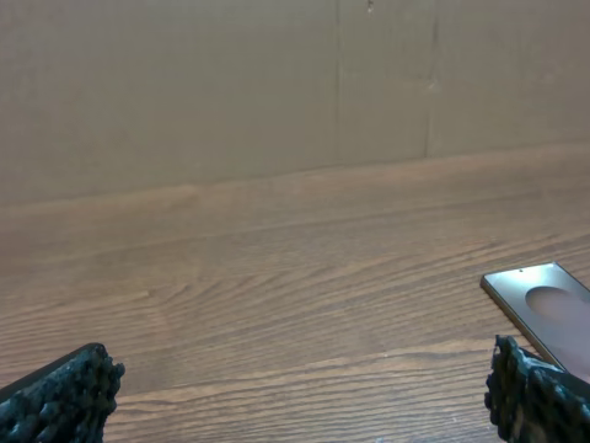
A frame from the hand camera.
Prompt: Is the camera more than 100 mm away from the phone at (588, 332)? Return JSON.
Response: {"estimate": true}

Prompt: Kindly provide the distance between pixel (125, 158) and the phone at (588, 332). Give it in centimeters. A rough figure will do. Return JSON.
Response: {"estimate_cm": 58}

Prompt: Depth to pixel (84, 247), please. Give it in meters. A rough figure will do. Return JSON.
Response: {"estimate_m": 0.48}

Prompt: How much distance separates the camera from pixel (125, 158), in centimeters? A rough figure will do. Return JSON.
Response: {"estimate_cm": 59}

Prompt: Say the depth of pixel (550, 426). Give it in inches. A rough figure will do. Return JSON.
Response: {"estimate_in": 3}

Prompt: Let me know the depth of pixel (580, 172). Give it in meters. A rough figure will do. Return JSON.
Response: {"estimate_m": 0.56}

